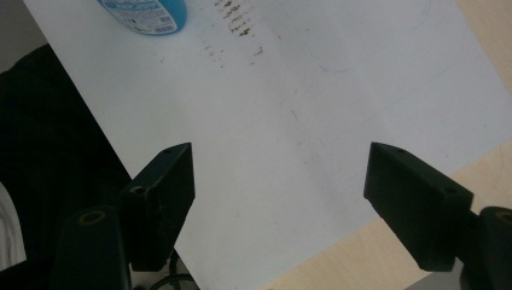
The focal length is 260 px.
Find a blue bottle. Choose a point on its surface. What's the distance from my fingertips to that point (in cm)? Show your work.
Where the fingertips would meet: pixel (276, 160), depth ≈ 11.2 cm
Blue bottle: pixel (153, 17), depth ≈ 29.9 cm
Forward = object depth - fingertip depth = 29.9 - 11.2 = 18.7 cm
Right of the fingertips ≈ -12.5 cm
Down from the fingertips ≈ -15.2 cm
Distance = √(forward² + right² + down²) = √(18.7² + (-12.5)² + (-15.2)²) = 27.1 cm
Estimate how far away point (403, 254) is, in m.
0.36
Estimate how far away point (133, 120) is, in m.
0.36
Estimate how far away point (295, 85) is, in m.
0.35
